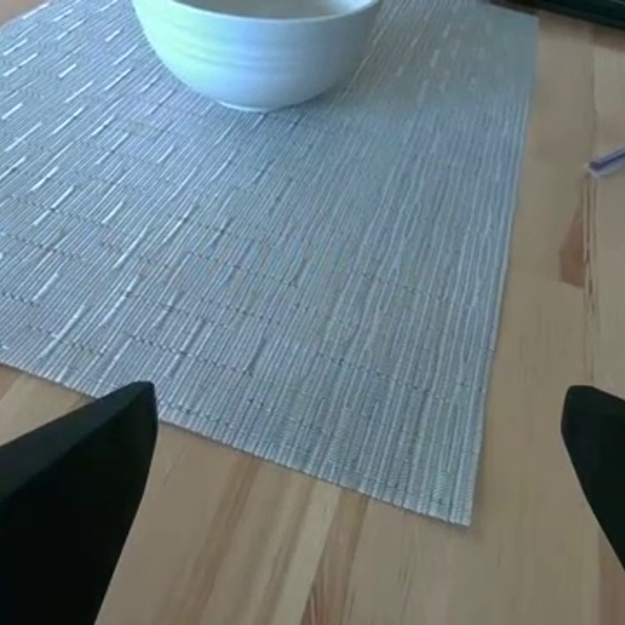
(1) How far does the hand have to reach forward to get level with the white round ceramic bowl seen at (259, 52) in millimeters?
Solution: 231
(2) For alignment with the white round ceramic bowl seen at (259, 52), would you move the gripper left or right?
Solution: left
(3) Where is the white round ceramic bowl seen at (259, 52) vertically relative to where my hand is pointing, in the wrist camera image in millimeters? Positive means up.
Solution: 86
